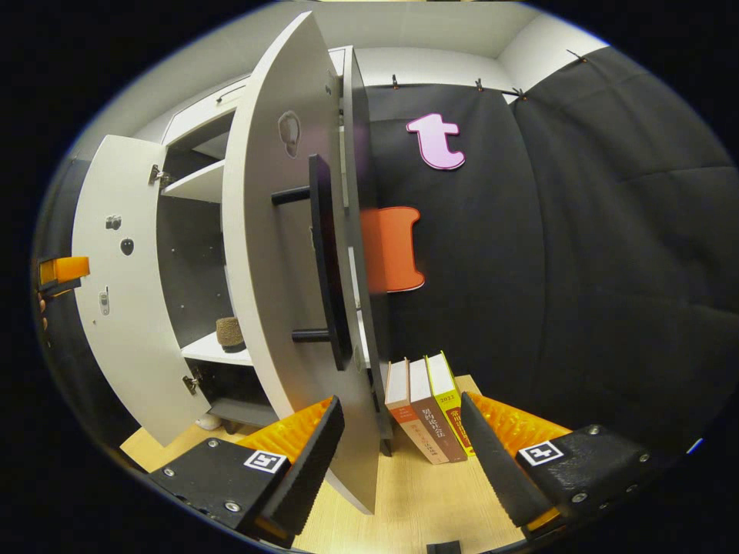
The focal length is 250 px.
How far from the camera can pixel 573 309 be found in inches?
25.63

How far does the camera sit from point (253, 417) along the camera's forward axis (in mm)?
472

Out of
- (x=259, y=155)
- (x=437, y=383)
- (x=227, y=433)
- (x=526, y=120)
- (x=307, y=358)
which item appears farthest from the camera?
(x=526, y=120)

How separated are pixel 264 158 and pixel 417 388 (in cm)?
45.1

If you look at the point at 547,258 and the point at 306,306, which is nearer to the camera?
the point at 306,306

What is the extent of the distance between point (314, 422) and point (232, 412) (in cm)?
59.4

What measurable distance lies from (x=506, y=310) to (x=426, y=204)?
0.531 m

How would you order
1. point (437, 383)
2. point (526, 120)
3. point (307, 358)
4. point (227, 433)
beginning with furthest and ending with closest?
point (526, 120) > point (227, 433) > point (437, 383) > point (307, 358)

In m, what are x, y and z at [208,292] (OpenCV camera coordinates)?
(-0.510, 0.052, 0.653)

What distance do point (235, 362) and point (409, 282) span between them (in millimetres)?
612

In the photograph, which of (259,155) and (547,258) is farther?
(547,258)

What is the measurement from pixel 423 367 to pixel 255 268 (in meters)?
0.467

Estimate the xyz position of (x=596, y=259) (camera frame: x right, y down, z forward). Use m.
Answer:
(0.739, -0.073, 0.542)

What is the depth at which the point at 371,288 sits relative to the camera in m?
0.396

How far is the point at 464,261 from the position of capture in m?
0.811

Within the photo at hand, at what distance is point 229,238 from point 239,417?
2.008 feet

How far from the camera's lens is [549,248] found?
0.747m

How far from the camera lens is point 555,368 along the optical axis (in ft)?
2.300

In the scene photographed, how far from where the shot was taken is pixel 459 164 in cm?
77.9

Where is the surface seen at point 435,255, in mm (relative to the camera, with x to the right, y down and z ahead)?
(227, -84, 824)

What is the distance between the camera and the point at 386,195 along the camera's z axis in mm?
818

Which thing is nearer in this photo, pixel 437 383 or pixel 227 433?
pixel 437 383

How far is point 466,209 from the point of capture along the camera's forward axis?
0.794 m
